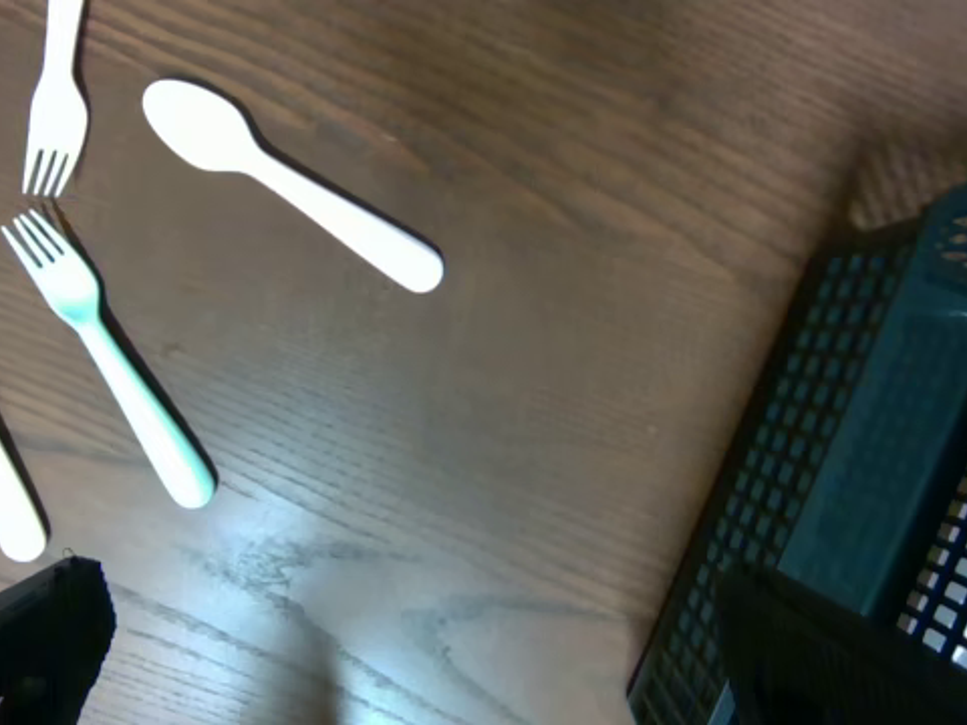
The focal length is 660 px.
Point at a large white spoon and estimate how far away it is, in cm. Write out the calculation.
Location: (196, 119)
Edges: (148, 91), (436, 283)
Apparent size = sqrt((436 - 148)^2 + (283 - 91)^2) = 346 px
Physical size ≈ 16.4 cm
Depth = focal length * physical size / apparent size = 660 * 16.4 / 346 = 31.3 cm
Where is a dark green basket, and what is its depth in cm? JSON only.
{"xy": [877, 496], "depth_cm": 32.8}
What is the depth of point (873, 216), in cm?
32.3
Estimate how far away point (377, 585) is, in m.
0.335
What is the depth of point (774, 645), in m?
0.081
